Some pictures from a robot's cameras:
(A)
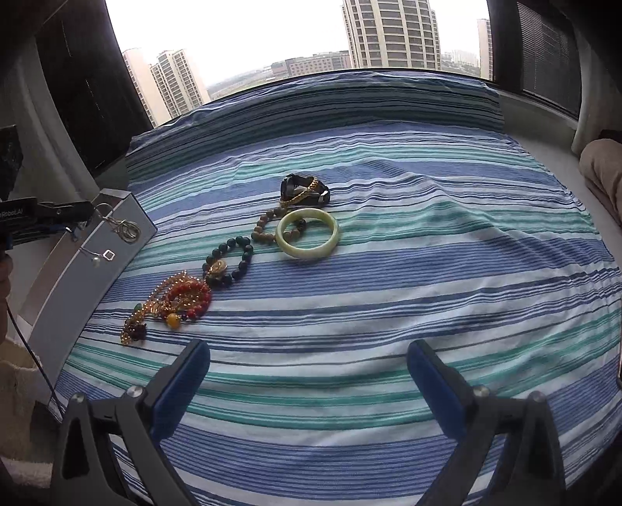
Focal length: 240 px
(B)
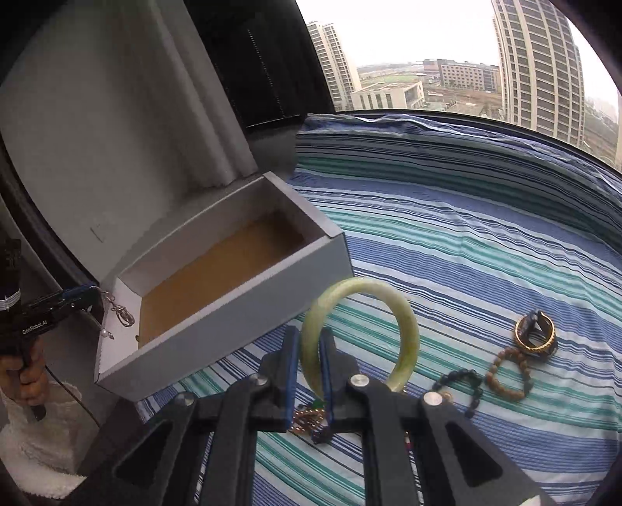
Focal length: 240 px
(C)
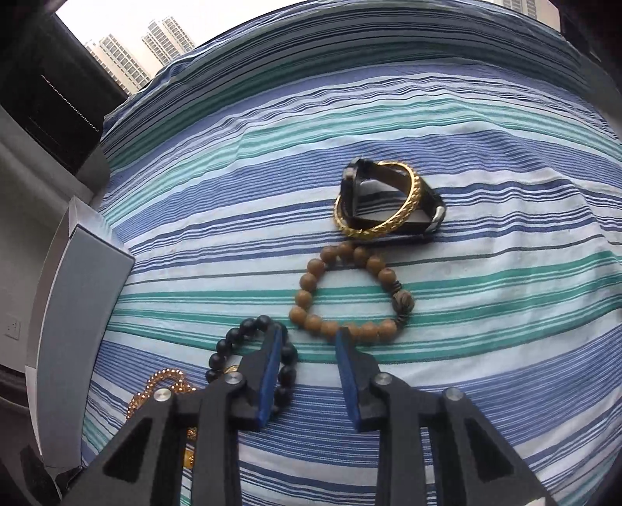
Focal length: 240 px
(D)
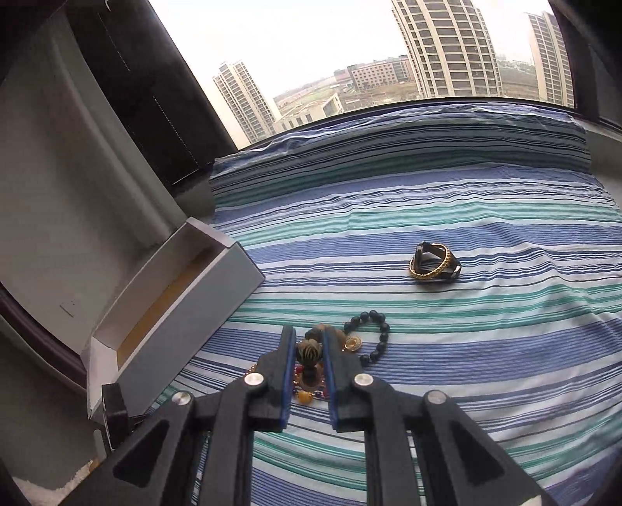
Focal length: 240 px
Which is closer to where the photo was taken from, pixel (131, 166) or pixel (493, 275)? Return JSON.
{"answer": "pixel (493, 275)"}

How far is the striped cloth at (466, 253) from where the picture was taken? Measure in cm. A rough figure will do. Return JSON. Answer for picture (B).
{"answer_cm": 33}

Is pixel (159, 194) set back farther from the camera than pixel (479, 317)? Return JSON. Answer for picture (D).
{"answer": true}

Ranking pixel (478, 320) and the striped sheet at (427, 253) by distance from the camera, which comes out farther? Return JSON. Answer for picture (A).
{"answer": "striped sheet at (427, 253)"}

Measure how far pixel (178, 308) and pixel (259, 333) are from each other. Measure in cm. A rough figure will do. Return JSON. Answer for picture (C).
{"answer_cm": 9}

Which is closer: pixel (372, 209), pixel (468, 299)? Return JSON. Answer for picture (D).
{"answer": "pixel (468, 299)"}

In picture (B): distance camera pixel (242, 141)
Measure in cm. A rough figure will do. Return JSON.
{"answer_cm": 74}

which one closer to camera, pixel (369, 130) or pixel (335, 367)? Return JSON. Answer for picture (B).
{"answer": "pixel (335, 367)"}

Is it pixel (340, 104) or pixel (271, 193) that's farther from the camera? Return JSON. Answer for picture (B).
{"answer": "pixel (340, 104)"}

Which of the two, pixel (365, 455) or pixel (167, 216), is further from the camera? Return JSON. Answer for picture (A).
{"answer": "pixel (167, 216)"}

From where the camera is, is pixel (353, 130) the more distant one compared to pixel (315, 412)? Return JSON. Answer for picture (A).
{"answer": true}

